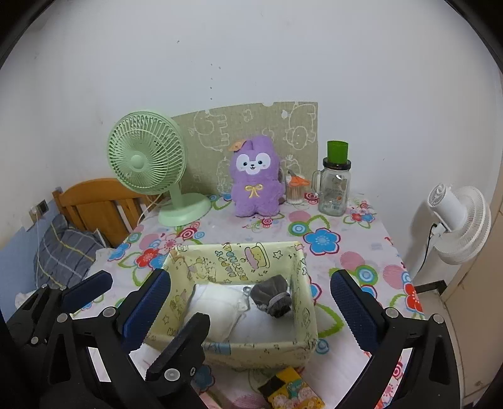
is the purple plush toy @ (257, 191) over 60 mm wide
Return a boolean.
True

If you stretched a string from the purple plush toy @ (257, 191) straight to the green desk fan @ (145, 149), how long would it be? (in millimeters) Roughly is fine. Answer in a sentence.
The Euclidean distance from the purple plush toy @ (257, 191) to the green desk fan @ (145, 149) measures 286 mm.

Of the two, the green desk fan @ (145, 149) and the purple plush toy @ (257, 191), which one is farther back? Answer in a sentence.
In this photo, of the green desk fan @ (145, 149) and the purple plush toy @ (257, 191), the more distant one is the purple plush toy.

depth from camera for the box @ (228, 263)
(in millimeters) Roughly is fine. Answer in a sentence.
The estimated depth of the box @ (228, 263) from the camera is 287 mm.

